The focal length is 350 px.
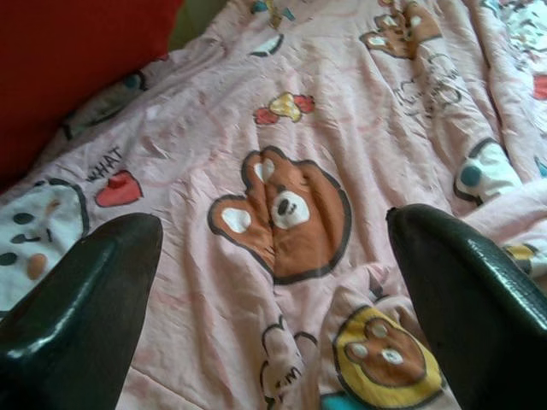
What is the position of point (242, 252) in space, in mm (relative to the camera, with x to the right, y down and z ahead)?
(-33, 59, 394)

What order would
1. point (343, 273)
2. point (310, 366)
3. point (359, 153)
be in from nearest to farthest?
point (310, 366) < point (343, 273) < point (359, 153)

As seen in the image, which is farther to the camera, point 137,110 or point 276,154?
point 137,110

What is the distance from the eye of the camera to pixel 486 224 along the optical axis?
0.32m

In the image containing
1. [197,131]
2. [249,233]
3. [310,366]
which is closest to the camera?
[310,366]

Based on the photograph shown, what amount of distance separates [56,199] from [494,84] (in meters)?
0.68

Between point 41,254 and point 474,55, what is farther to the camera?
point 474,55

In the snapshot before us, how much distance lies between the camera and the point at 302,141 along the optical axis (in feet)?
1.71

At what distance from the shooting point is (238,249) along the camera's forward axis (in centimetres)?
39.9

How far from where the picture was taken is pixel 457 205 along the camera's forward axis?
0.41 meters

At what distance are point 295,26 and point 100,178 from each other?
530 mm

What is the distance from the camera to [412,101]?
0.55 m

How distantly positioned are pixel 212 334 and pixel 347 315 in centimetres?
15.4

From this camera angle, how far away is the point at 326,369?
24.4 centimetres

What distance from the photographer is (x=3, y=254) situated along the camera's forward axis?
16.64 inches

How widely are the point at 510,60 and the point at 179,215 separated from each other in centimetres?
59.1

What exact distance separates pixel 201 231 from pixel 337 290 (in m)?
0.21

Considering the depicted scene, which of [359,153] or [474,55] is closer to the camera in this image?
[359,153]

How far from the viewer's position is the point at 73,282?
0.06 m

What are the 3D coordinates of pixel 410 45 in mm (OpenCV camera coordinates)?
(271, -300, 650)

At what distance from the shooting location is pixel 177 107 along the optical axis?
570 millimetres

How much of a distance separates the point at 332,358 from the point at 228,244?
19.9cm

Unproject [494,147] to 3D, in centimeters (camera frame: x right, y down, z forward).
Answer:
(28.3, -6.8, 42.5)
